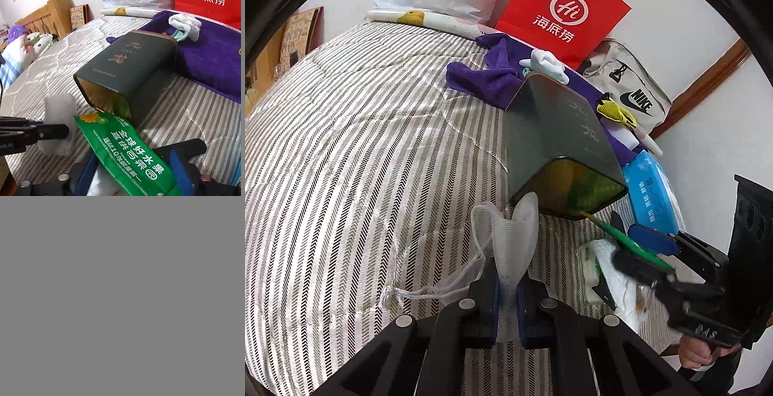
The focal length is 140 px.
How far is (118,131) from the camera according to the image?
126mm

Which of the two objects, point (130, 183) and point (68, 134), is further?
point (68, 134)

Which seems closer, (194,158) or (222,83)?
(194,158)

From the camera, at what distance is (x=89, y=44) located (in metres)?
0.330

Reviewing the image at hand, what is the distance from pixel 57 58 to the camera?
32.4 cm

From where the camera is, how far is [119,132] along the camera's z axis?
0.411 feet

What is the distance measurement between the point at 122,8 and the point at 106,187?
49.2cm

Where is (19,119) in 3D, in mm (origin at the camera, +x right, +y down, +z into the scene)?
(-143, 25, 156)

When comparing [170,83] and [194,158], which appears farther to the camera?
[170,83]

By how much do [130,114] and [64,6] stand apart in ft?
3.111

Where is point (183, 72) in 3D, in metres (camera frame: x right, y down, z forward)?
(0.094, -0.040, 0.191)

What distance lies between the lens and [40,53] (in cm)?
97.2

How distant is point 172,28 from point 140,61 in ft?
0.800

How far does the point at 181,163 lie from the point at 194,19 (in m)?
0.277

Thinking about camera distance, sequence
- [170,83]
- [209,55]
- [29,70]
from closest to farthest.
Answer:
1. [170,83]
2. [209,55]
3. [29,70]

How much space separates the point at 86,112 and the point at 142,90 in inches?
3.75

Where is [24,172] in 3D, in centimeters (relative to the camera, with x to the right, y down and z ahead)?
(-14.9, 10.4, 14.8)

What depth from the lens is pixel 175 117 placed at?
16.0 centimetres

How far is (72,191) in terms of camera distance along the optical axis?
0.205ft

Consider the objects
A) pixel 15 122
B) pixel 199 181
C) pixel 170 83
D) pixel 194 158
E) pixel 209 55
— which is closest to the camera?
pixel 199 181

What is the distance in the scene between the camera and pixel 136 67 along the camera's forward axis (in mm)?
133

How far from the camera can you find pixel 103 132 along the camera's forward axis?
12.0cm
